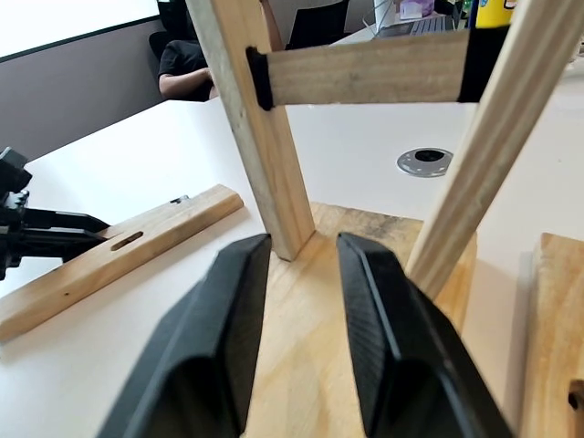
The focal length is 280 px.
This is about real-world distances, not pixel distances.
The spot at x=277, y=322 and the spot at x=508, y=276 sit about 5.9 inches from each other.
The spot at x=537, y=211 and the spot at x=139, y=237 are 13.5 inches apart.
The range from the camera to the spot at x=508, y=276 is 7.1 inches.
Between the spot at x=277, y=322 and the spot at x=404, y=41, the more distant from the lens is the spot at x=277, y=322.
